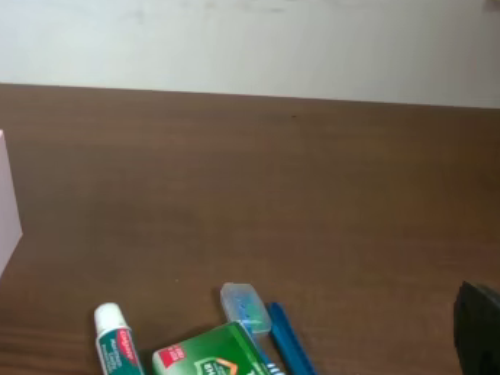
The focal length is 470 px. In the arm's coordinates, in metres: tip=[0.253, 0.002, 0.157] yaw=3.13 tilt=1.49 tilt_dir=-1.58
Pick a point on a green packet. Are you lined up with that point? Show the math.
Green packet: at (209, 369)
Where the gripper would land if lowered vertically: below the picture
Offset right in the picture ≈ 0.013 m
Offset up in the picture ≈ 0.088 m
Picture right, in the arm's axes = (cos(yaw), sin(yaw)) = (cos(3.13), sin(3.13)) = (-1.000, 0.012)
Picture up, in the arm's axes = (-sin(yaw), cos(yaw)) = (-0.012, -1.000)
Move = offset right × picture right + offset up × picture up = 0.013 × (-1.000, 0.012) + 0.088 × (-0.012, -1.000) = (-0.014, -0.088) m
Target = tip + move = (0.253, 0.002) + (-0.014, -0.088) = (0.239, -0.086) m
Distance to move = √((-0.014)² + (-0.088)²) = 0.089 m
Lined up (within 0.02 m)? 0.089 ≥ 0.02, so no
